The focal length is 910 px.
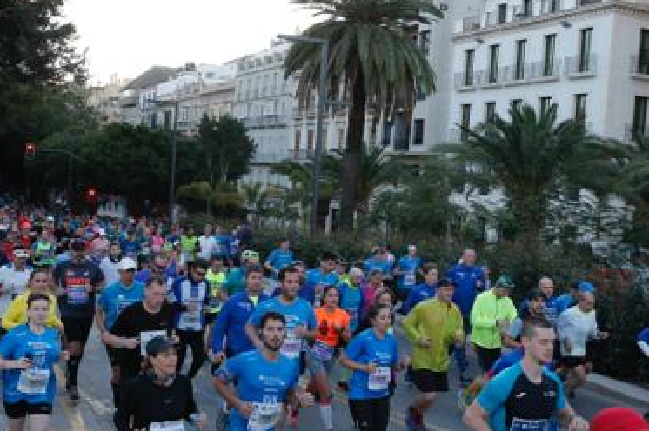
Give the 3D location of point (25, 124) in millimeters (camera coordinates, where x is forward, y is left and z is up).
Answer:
(44839, 14974, 4572)

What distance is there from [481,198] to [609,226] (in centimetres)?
2102

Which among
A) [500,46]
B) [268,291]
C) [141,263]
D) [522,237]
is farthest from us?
[500,46]

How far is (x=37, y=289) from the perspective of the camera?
8.15m

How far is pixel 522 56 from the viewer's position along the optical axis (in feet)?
153

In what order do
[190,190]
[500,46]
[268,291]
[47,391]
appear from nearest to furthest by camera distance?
[47,391] < [268,291] < [500,46] < [190,190]

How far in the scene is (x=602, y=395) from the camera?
13.6m

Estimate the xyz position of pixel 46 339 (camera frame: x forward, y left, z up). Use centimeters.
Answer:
(740, 231, -103)

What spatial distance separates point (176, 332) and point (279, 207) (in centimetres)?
3878

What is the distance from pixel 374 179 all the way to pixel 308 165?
447 inches

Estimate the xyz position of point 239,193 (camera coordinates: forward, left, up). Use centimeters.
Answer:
(5799, 548, 139)

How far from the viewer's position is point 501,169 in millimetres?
23702

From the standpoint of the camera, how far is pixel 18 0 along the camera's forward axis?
3348 centimetres

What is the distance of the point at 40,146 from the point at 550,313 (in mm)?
71616

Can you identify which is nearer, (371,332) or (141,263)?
(371,332)

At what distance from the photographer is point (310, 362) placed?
32.7 feet

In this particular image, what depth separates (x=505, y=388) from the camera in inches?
217

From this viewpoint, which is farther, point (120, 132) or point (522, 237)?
point (120, 132)

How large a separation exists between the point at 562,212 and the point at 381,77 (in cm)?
787

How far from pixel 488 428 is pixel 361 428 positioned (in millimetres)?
3147

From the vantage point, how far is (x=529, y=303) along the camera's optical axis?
1175 centimetres

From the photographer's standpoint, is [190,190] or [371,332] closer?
[371,332]

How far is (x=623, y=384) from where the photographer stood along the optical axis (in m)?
14.0
